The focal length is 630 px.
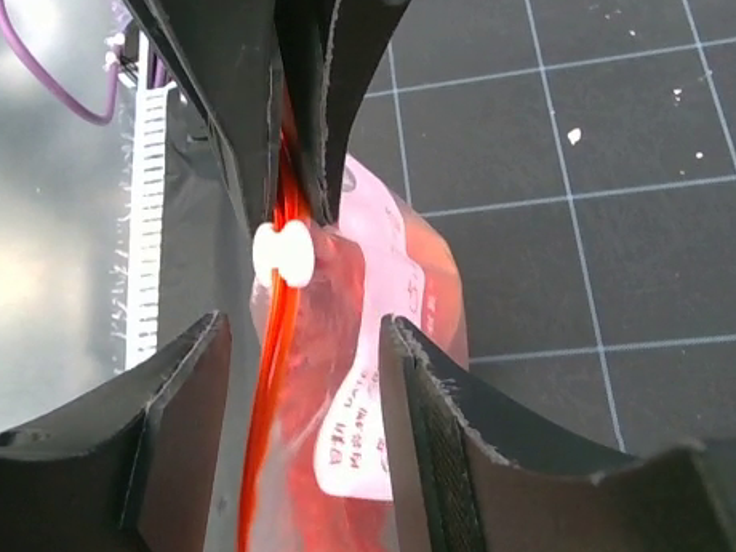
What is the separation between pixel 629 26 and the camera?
47.0 cm

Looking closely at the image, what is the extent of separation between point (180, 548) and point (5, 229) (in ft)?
1.579

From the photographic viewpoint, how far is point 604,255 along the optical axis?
16.76 inches

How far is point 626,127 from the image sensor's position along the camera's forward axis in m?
0.448

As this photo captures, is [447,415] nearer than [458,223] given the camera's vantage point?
Yes

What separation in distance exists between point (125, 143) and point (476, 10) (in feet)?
0.979

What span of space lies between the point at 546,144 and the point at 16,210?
0.416m

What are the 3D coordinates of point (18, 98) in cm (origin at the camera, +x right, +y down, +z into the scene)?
(-30.7, -15.6, 51.8)

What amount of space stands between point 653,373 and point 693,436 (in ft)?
0.133

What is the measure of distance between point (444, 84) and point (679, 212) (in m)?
0.185

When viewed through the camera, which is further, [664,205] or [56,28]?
[56,28]

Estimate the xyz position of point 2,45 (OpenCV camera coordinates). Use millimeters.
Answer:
(-335, -212, 537)

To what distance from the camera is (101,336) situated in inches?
17.61

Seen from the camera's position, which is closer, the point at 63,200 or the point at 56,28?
the point at 63,200

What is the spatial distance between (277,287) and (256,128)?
40mm

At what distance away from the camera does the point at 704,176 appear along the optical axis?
432 mm

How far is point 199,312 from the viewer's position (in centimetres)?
44.4

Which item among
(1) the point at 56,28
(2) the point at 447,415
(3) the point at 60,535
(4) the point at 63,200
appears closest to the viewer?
(3) the point at 60,535

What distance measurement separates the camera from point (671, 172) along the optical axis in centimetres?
43.6

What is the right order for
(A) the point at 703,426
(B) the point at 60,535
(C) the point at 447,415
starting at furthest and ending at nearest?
(A) the point at 703,426, (C) the point at 447,415, (B) the point at 60,535

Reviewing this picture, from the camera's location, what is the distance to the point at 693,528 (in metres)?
0.034

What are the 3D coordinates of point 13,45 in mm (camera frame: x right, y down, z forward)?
(-206, -134, 341)

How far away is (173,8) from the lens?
87mm
